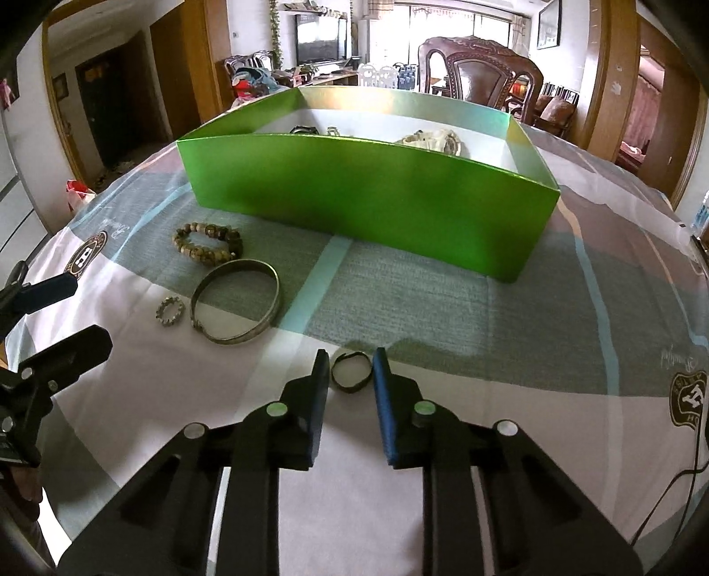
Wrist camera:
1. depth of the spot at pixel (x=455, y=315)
About 0.146 m from the camera.
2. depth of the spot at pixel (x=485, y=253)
About 0.150 m from the camera.
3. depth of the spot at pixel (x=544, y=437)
About 0.096 m from the camera.
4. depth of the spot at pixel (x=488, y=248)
About 0.146 m from the camera.
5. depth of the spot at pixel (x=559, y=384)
About 0.113 m from the camera.
